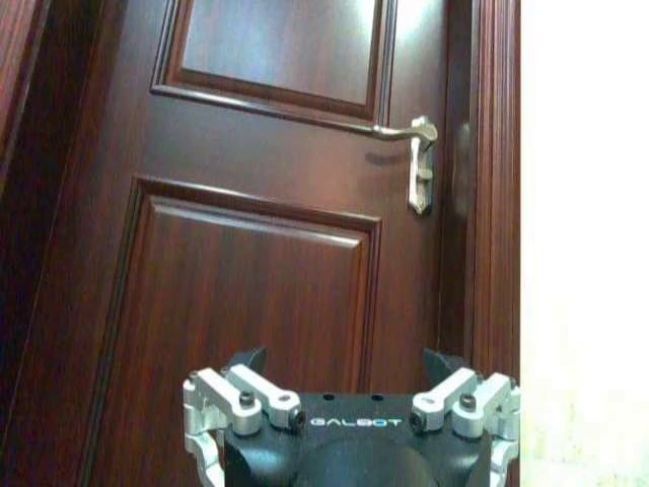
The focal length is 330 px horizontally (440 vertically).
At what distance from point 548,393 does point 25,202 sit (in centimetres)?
82.0

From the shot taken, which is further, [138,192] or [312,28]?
[312,28]

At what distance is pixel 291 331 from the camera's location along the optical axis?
57.4 centimetres

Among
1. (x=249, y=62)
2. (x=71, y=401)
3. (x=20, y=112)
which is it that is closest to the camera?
(x=20, y=112)

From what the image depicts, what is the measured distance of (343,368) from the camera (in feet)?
1.879

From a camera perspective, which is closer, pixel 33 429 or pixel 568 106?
pixel 33 429

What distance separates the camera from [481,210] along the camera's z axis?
1.697 feet

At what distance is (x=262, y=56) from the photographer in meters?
0.642

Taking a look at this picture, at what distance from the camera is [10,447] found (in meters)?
0.503

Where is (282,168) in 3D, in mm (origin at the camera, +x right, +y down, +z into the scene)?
(-89, -108, 611)

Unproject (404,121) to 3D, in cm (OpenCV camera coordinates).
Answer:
(14.4, -18.5, 65.0)

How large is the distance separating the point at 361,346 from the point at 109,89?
1.891 feet

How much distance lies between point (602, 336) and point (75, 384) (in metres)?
0.836

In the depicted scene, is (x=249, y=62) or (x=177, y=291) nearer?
(x=177, y=291)

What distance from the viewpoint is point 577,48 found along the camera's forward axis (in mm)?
592

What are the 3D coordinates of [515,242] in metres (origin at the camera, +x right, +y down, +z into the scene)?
(0.281, -0.005, 0.502)

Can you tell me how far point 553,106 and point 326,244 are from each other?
432mm

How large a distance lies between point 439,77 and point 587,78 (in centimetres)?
25.1

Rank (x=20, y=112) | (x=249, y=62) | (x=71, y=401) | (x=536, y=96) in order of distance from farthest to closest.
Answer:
1. (x=249, y=62)
2. (x=536, y=96)
3. (x=71, y=401)
4. (x=20, y=112)

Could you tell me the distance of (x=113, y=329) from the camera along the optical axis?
0.545 m

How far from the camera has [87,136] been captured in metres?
0.583

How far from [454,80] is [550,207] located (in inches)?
9.61

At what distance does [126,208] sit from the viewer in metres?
0.573
